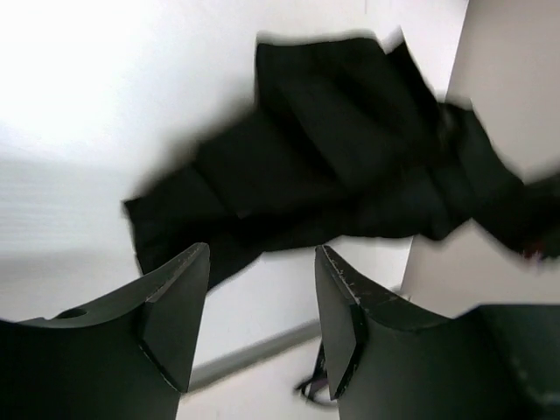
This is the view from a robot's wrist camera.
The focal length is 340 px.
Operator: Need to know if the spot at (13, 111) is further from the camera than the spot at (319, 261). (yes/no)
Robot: Yes
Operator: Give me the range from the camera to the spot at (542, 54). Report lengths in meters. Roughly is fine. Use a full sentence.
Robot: Seen from the camera, the spot at (542, 54) lies at a depth of 0.67 m.
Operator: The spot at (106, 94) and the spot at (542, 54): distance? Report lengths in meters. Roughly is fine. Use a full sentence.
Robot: The straight-line distance between the spot at (106, 94) and the spot at (542, 54) is 0.80 m.
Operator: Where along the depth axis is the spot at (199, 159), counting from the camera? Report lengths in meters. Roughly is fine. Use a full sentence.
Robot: From the viewpoint of this photo, the spot at (199, 159) is 0.31 m away.
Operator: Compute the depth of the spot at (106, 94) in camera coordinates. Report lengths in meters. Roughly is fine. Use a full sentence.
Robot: The estimated depth of the spot at (106, 94) from the camera is 0.25 m.
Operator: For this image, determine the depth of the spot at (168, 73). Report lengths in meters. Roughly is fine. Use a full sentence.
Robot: The distance between the lens and the spot at (168, 73) is 0.28 m.
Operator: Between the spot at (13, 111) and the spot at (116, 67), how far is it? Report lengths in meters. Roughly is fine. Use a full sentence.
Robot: The Euclidean distance from the spot at (116, 67) to the spot at (13, 111) measures 0.08 m.
